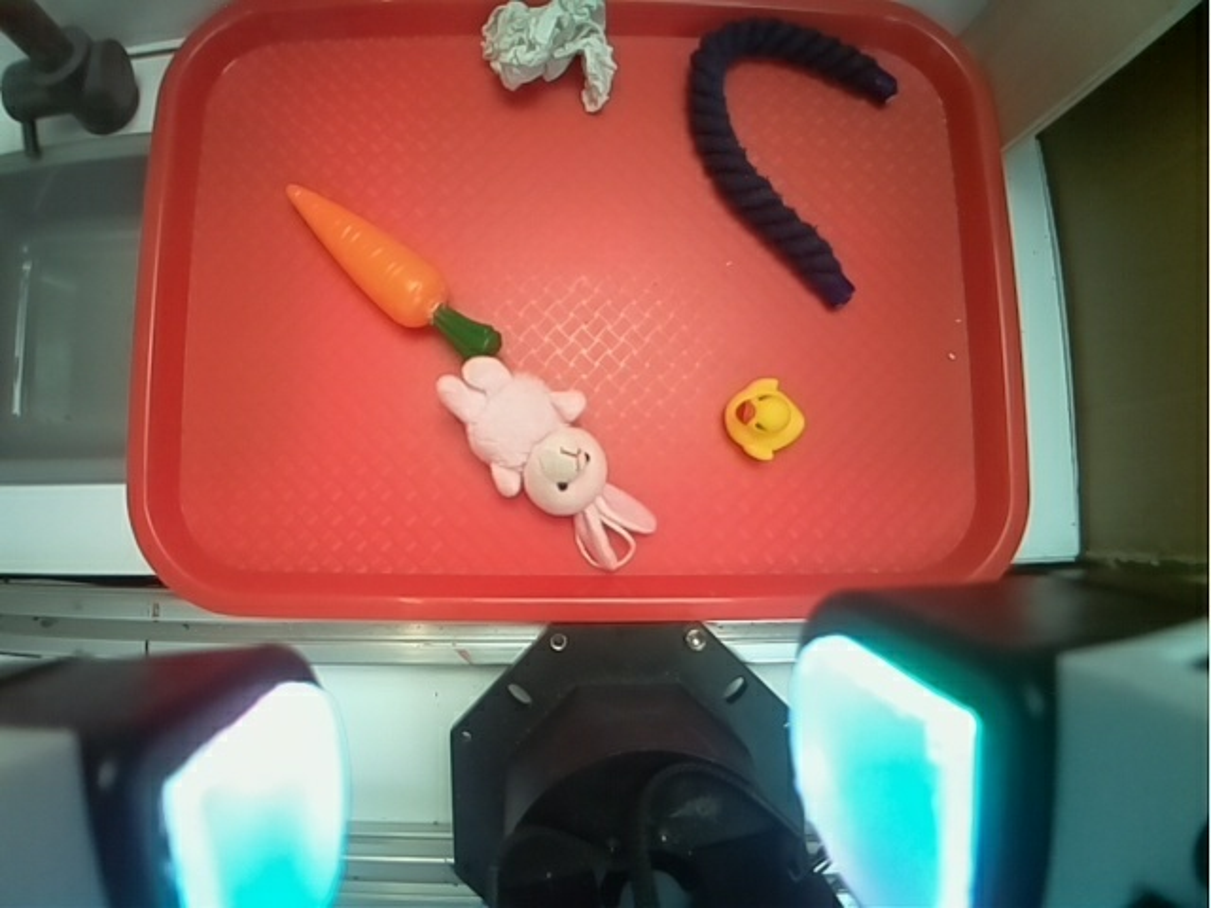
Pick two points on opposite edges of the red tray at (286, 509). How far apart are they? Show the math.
Actual size ≈ 41.0 cm
Edge pixels: (137, 310), (1013, 310)
Size in pixels = 1013 - 137 = 876 px
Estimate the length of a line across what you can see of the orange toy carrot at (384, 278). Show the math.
Actual size ≈ 2.6 cm
Edge pixels: (369, 296), (409, 251)
Size in pixels = sqrt((409 - 369)^2 + (296 - 251)^2) = 60 px
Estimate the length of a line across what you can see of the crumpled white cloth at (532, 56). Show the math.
Actual size ≈ 5.9 cm
Edge pixels: (485, 56), (612, 56)
Size in pixels = 612 - 485 = 127 px
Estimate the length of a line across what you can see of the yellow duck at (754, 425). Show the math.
Actual size ≈ 3.0 cm
Edge pixels: (734, 441), (790, 399)
Size in pixels = sqrt((790 - 734)^2 + (441 - 399)^2) = 70 px
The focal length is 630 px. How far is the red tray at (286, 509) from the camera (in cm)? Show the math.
Depth = focal length * actual size / size in pixels = 630 * 41.0 / 876 = 29.5 cm
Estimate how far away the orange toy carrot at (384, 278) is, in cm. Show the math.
Depth = focal length * actual size / size in pixels = 630 * 2.6 / 60 = 27.3 cm
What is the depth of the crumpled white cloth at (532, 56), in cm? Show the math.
Depth = focal length * actual size / size in pixels = 630 * 5.9 / 127 = 29.3 cm
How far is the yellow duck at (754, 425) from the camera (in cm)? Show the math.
Depth = focal length * actual size / size in pixels = 630 * 3.0 / 70 = 27.0 cm
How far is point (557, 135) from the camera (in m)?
0.30
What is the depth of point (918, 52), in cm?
30.0
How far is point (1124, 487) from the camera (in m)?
0.28
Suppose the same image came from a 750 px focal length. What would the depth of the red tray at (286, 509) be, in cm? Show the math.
Depth = focal length * actual size / size in pixels = 750 * 41.0 / 876 = 35.1 cm
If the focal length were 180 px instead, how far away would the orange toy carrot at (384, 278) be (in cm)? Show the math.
Depth = focal length * actual size / size in pixels = 180 * 2.6 / 60 = 7.8 cm
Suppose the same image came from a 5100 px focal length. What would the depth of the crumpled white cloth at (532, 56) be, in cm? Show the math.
Depth = focal length * actual size / size in pixels = 5100 * 5.9 / 127 = 236.9 cm
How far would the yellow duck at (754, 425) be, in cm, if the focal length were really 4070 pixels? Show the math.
Depth = focal length * actual size / size in pixels = 4070 * 3.0 / 70 = 174.4 cm
